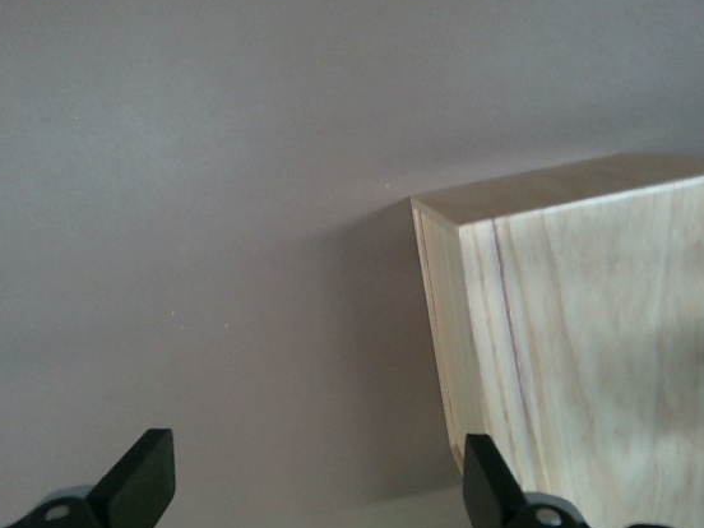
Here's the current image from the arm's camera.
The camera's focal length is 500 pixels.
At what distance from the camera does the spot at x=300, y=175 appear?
22 inches

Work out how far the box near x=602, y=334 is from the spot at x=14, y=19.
26 inches

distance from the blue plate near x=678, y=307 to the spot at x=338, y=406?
This photo doesn't show any blue plate.

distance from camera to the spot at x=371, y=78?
22 inches

